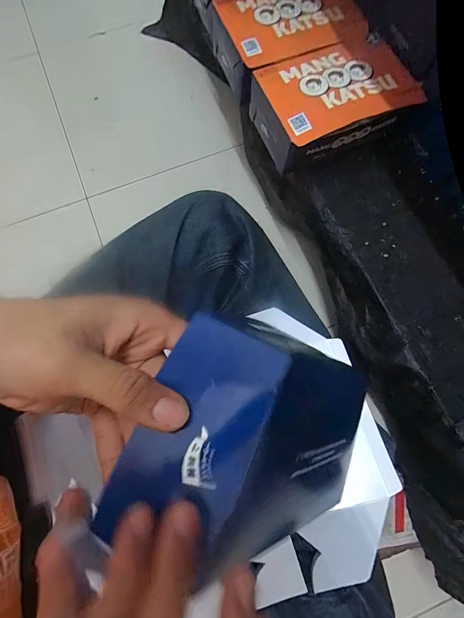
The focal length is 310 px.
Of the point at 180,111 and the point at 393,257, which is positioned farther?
the point at 180,111

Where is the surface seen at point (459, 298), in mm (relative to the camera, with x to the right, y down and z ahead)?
(270, -12, 367)

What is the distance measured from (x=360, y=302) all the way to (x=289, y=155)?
0.201 metres

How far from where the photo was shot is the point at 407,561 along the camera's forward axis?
0.445m

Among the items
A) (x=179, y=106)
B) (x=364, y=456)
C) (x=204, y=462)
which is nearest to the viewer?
(x=204, y=462)

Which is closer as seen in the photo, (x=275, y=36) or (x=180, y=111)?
(x=275, y=36)

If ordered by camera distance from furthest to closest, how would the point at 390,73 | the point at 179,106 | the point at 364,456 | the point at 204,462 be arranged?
1. the point at 179,106
2. the point at 390,73
3. the point at 364,456
4. the point at 204,462

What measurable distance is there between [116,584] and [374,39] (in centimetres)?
56.5

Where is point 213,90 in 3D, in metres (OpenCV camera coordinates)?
(-0.043, -0.512, 0.721)

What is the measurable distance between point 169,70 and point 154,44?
64mm

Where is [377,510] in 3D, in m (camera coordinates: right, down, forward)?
(0.144, 0.200, 0.305)

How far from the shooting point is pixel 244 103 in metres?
0.429

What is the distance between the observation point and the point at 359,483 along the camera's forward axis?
32.3cm

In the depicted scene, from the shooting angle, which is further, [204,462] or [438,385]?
[438,385]

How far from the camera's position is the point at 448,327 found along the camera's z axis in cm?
35.3

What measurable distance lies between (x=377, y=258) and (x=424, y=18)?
280mm

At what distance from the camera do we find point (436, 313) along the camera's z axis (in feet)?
1.179

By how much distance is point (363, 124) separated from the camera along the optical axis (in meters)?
0.351

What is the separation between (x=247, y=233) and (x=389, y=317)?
0.646 feet

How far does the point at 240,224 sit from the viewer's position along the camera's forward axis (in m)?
0.374

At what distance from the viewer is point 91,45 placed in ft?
2.445

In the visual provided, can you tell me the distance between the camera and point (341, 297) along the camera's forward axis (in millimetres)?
419
